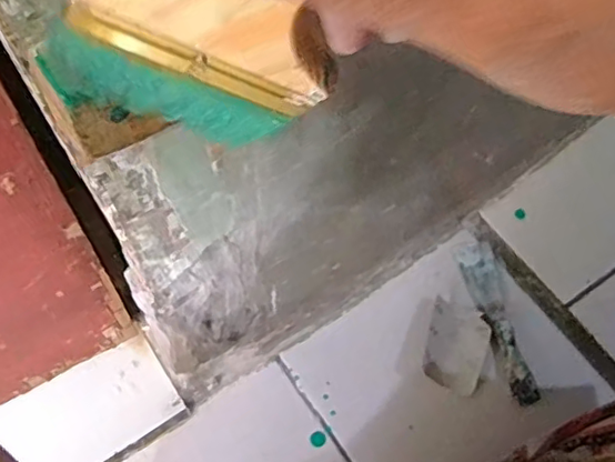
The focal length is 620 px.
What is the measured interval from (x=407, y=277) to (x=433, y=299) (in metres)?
0.044

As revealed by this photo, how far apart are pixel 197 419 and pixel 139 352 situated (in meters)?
0.094

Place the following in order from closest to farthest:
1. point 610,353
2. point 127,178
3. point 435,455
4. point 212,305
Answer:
point 127,178
point 212,305
point 435,455
point 610,353

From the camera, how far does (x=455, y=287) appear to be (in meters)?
0.766

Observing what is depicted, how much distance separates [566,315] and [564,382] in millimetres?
90

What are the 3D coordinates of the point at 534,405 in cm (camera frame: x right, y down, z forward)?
(25.5, 19.7, 69.7)

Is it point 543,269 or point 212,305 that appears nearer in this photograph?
point 212,305

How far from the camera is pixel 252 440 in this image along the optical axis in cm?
66.8

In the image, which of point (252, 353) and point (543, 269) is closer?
point (252, 353)

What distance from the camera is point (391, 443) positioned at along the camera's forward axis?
678mm

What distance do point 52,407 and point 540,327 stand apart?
1.831ft

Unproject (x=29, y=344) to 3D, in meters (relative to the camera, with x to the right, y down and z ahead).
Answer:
(-0.236, 0.097, 0.526)

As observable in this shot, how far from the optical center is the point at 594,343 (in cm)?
75.0

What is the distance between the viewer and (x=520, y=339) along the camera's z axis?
73.4 centimetres

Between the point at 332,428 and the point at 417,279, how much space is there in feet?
0.698

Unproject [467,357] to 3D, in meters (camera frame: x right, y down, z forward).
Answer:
(0.186, 0.146, 0.719)

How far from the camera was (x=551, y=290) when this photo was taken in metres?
0.778

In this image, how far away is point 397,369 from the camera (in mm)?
711

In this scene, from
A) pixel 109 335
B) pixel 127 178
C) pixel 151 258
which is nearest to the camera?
pixel 127 178

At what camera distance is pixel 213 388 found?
69.0 centimetres

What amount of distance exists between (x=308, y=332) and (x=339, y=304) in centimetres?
5.2

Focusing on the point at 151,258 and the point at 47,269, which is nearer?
the point at 151,258

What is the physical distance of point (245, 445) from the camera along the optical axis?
0.663 meters
